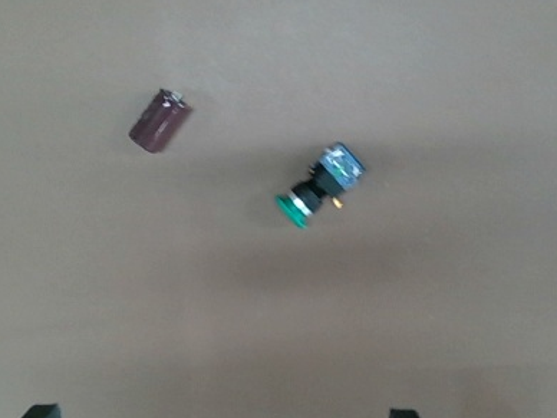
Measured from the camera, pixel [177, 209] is 51.5 cm away.
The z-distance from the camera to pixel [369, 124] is 49.3 cm.
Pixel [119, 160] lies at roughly 50.8 cm from the camera.
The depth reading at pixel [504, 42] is 47.6 cm.
